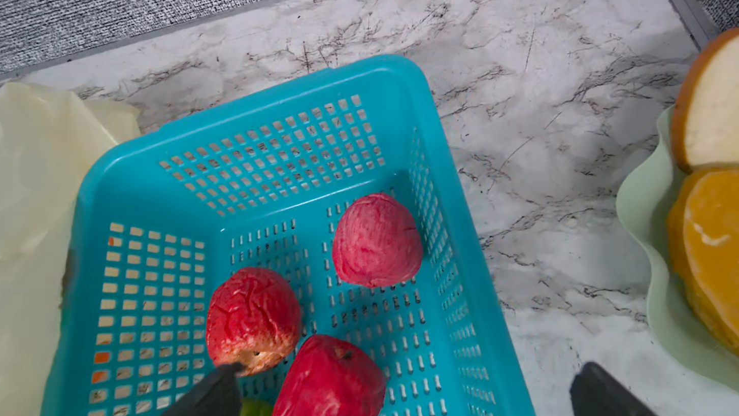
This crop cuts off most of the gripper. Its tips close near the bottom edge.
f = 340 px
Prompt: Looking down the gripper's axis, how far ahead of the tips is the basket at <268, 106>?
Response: 18.7cm

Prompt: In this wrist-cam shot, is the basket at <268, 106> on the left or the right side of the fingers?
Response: left

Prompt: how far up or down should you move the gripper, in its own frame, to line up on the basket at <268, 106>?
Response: up: 3.0cm

